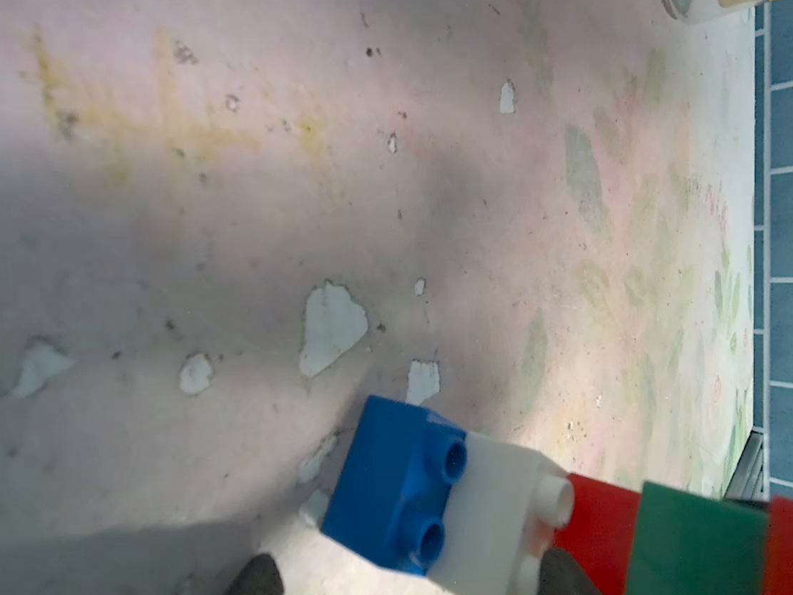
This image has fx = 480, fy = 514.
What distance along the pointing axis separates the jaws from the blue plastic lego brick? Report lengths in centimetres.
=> 1.3
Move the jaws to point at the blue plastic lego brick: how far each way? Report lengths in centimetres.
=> left by 0.0 and up by 1.2
